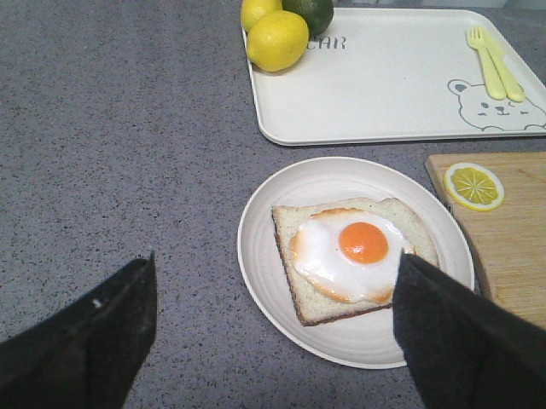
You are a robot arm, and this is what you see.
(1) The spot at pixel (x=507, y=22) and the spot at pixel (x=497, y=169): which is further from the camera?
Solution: spot at pixel (x=507, y=22)
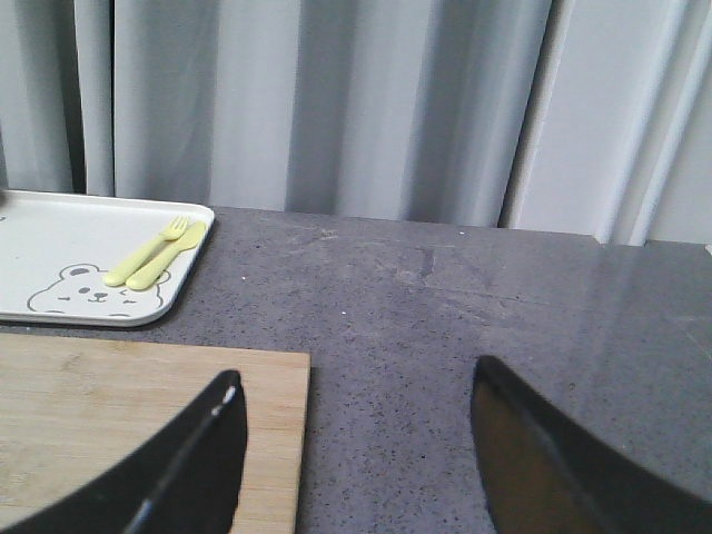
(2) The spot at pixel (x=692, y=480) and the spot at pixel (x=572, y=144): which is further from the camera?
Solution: spot at pixel (x=572, y=144)
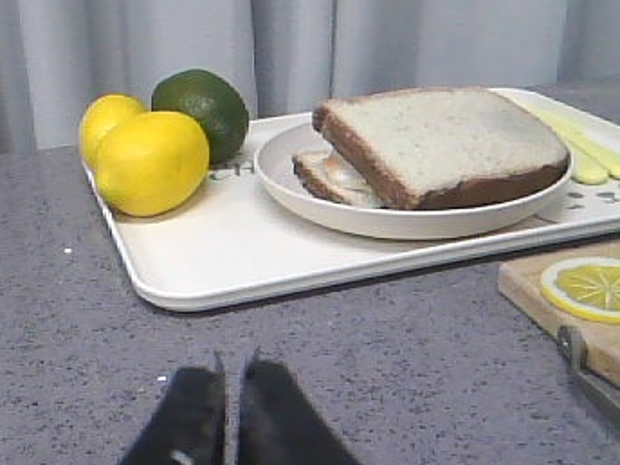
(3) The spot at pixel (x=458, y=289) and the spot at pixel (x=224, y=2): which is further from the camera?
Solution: spot at pixel (x=224, y=2)
